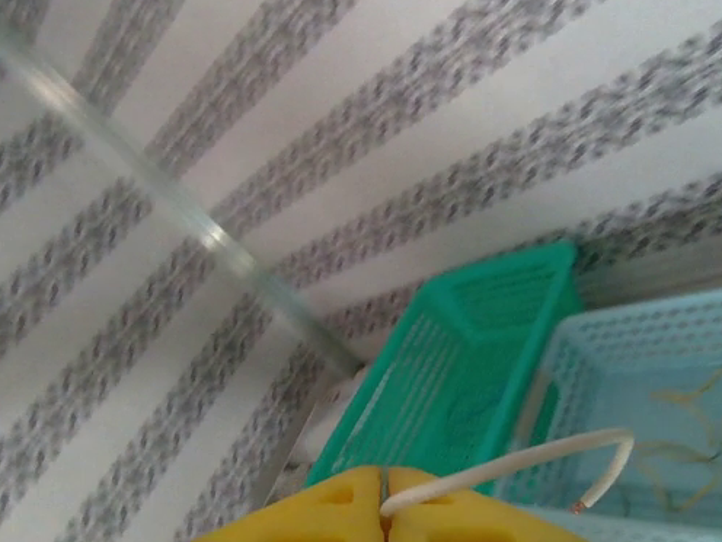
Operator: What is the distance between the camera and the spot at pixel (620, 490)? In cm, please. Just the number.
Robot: 48.4
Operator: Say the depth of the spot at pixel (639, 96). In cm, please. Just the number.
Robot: 51.7
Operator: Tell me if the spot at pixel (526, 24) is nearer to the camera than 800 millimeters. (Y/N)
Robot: Y
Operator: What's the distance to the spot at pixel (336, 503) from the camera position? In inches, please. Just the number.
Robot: 3.1
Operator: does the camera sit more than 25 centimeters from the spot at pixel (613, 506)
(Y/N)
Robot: Y
